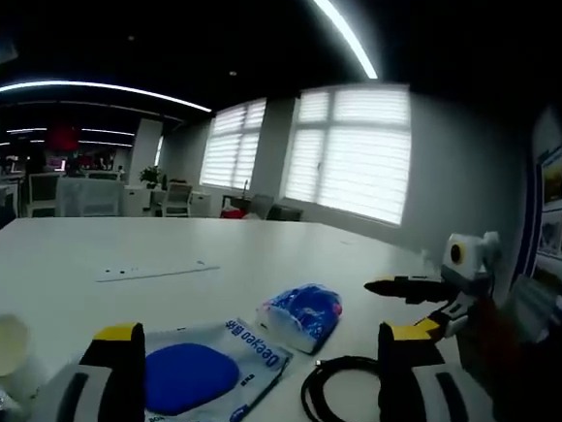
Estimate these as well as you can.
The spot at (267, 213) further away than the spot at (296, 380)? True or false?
True
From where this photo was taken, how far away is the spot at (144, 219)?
Approx. 28.5 inches
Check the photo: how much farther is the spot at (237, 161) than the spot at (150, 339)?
Approx. 140.2 inches
